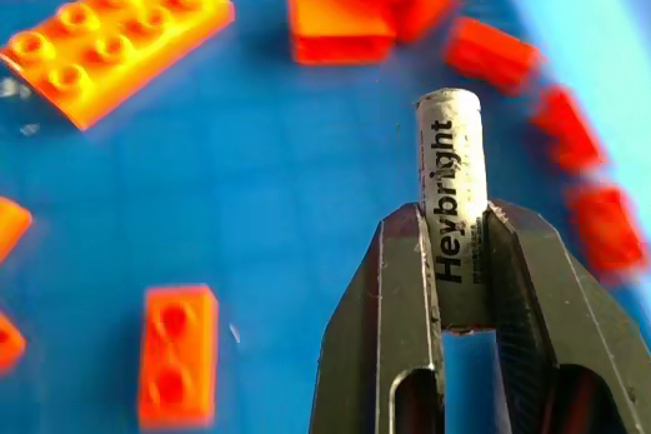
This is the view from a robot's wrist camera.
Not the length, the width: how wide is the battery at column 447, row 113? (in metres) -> About 0.012m, judging by the image.
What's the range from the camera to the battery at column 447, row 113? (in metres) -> It's roughly 0.102m from the lens.
